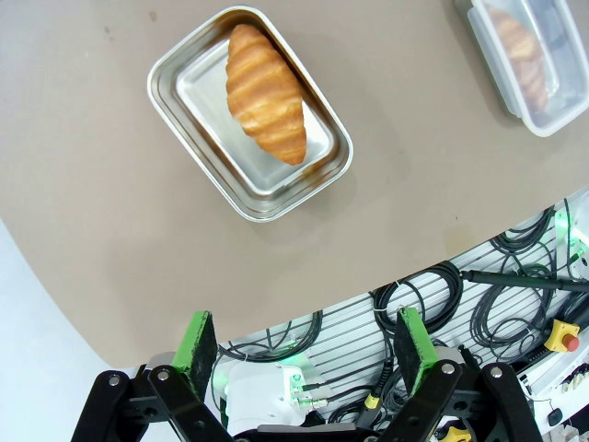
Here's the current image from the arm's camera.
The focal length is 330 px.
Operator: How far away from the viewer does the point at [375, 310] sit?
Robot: 58.5 cm.
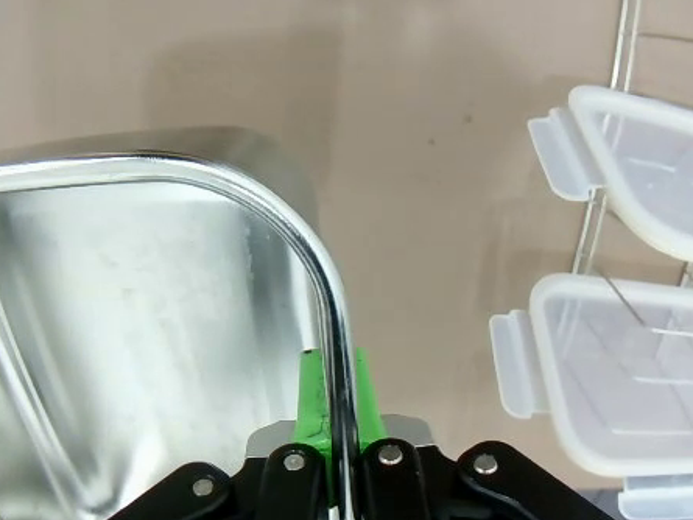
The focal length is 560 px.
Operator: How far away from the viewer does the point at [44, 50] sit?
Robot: 31.9 cm.
